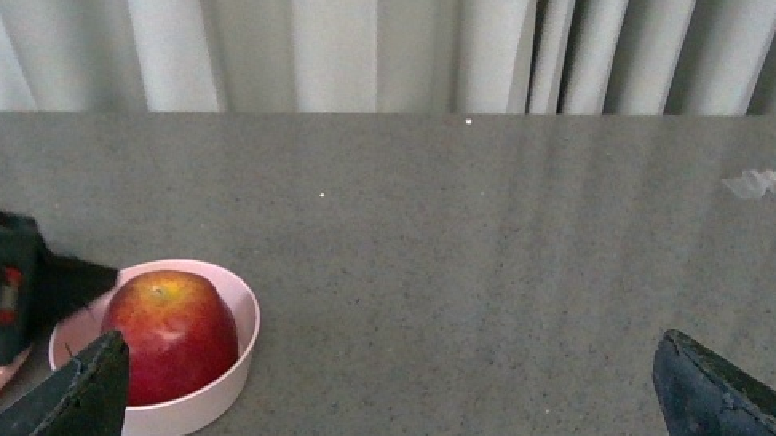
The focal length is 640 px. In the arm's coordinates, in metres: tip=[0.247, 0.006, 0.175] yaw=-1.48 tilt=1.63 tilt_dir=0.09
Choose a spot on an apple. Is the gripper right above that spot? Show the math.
Apple: pixel (166, 332)
Spot straight below the gripper: below the image
Gap right in the image ≈ -0.103 m
Gap up in the image ≈ 0.190 m
Image right, in the arm's axes = (cos(yaw), sin(yaw)) = (cos(-1.48), sin(-1.48)) = (0.091, -0.996)
Image up, in the arm's axes = (-sin(yaw), cos(yaw)) = (0.996, 0.091)
Move = gap right × image right + gap up × image up = -0.103 × (0.091, -0.996) + 0.190 × (0.996, 0.091) = (0.180, 0.120) m
Goal = tip + move = (0.247, 0.006) + (0.180, 0.120) = (0.427, 0.126) m
Distance to move = √(0.180² + 0.120²) = 0.216 m
Lined up (within 0.02 m)? 0.216 ≥ 0.02, so no
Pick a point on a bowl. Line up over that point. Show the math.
Bowl: pixel (187, 414)
Spot straight below the gripper: below the image
Gap right in the image ≈ -0.096 m
Gap up in the image ≈ 0.178 m
Image right, in the arm's axes = (cos(yaw), sin(yaw)) = (cos(-1.48), sin(-1.48)) = (0.091, -0.996)
Image up, in the arm's axes = (-sin(yaw), cos(yaw)) = (0.996, 0.091)
Move = gap right × image right + gap up × image up = -0.096 × (0.091, -0.996) + 0.178 × (0.996, 0.091) = (0.169, 0.112) m
Goal = tip + move = (0.247, 0.006) + (0.169, 0.112) = (0.416, 0.118) m
Distance to move = √(0.169² + 0.112²) = 0.203 m
Lined up already (within 0.02 m)? 0.203 ≥ 0.02, so no
